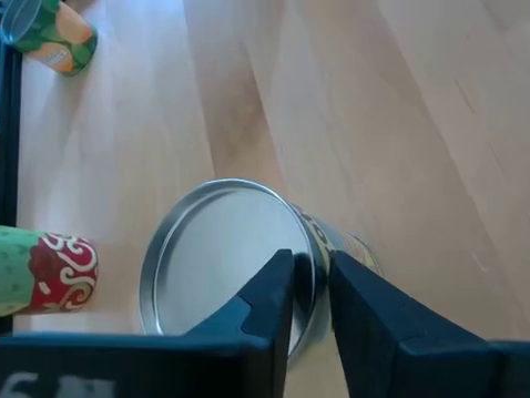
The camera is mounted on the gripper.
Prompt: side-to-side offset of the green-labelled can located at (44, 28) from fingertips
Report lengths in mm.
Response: 211 to the left

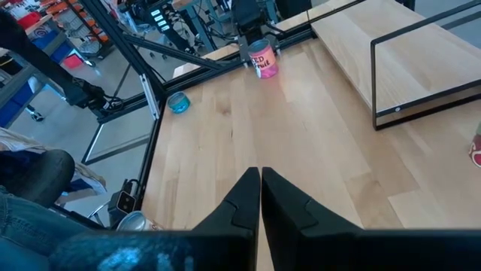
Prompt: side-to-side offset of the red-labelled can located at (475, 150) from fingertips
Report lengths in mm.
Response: 315 to the right

